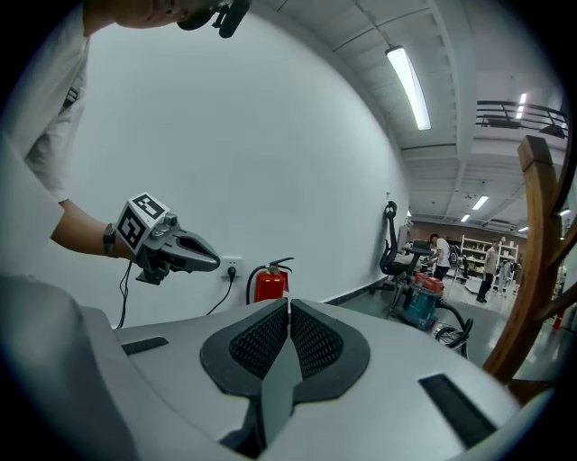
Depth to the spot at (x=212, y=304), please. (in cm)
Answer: Approximately 50.5 centimetres.
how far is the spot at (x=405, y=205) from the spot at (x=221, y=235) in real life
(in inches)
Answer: Just about 137.8 inches.
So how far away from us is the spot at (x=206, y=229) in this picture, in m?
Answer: It's about 0.474 metres away.
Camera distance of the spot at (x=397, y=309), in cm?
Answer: 97.2 centimetres, roughly.
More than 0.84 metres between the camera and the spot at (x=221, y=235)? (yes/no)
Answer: No.
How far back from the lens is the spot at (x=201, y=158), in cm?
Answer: I'd estimate 42.4 centimetres.
